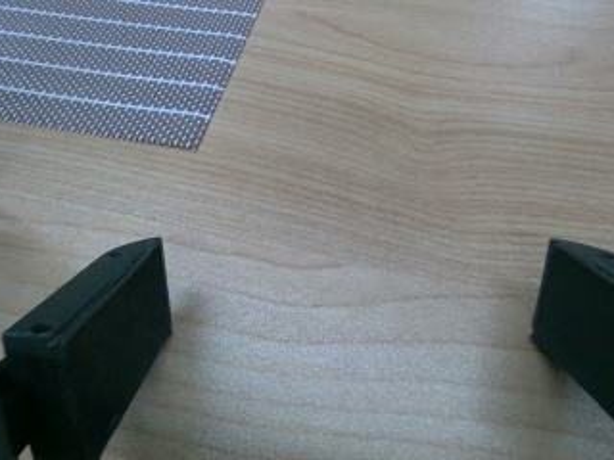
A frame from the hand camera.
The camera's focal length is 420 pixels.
Need the farther of the spot at pixel column 611, row 20 and the spot at pixel column 127, row 432 from the camera. Return JSON. -> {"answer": "spot at pixel column 611, row 20"}
Need the farther of the spot at pixel column 273, row 184 and the spot at pixel column 363, row 399 from the camera. Return JSON. -> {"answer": "spot at pixel column 273, row 184"}
How far is the spot at pixel column 434, row 361 from where the picture was taken (cm)? Return JSON. -> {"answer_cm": 9.7}
Can you estimate how far the spot at pixel column 363, row 399 is from the spot at pixel column 455, row 317 (cm)? Return JSON. -> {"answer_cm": 3.0}
What's the z-distance of the spot at pixel column 455, row 317 from the camera (cm)? Return JSON. -> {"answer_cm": 10.1}
Calculate the distance from the spot at pixel column 434, row 361 to the spot at pixel column 273, row 184. Measure in cm. Return JSON. -> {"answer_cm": 6.3}
How much distance separates the camera from the spot at pixel column 225, row 336 (cm)? Return JSON. -> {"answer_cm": 10.0}
